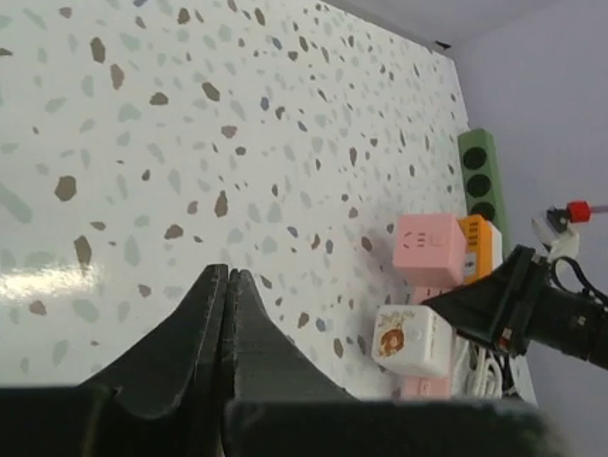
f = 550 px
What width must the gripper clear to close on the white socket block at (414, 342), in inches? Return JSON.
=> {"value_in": 3.0}
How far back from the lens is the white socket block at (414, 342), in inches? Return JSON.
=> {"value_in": 20.0}
